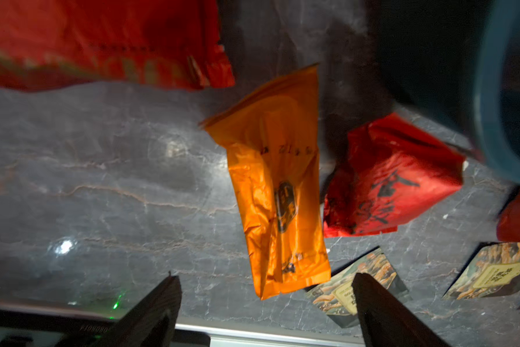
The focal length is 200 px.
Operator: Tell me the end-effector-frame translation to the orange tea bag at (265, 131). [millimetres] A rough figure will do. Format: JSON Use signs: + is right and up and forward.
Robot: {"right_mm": -1, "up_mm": 64, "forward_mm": 23}
